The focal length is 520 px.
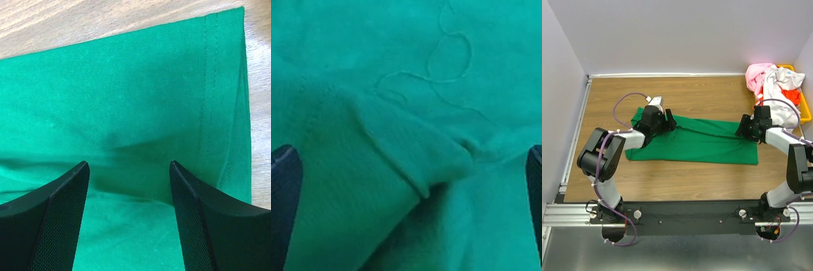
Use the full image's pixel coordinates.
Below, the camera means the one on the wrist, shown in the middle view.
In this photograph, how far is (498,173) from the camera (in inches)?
7.82

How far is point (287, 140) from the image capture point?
0.532 feet

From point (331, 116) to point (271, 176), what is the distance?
0.135 feet

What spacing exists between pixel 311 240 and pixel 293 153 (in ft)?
0.111

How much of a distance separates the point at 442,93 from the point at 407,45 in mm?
22

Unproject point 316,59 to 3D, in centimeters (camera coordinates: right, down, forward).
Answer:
(-3.0, -2.6, 17.3)

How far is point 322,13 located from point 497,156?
3.26 inches

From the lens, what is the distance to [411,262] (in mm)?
182

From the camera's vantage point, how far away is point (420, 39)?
0.187 meters

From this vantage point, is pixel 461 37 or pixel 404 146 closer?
pixel 404 146

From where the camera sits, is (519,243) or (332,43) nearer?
(332,43)

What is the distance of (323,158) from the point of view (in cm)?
16.5

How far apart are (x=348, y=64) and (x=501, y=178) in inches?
2.85

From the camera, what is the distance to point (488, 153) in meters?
0.195

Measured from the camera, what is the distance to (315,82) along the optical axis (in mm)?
165

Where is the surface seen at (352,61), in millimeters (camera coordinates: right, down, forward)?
(-18, -25, 178)

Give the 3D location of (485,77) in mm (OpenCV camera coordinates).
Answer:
(30, -22, 197)

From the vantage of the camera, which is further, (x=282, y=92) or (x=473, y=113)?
(x=473, y=113)

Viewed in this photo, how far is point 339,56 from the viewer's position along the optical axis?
176 millimetres

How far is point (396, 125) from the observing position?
0.563ft
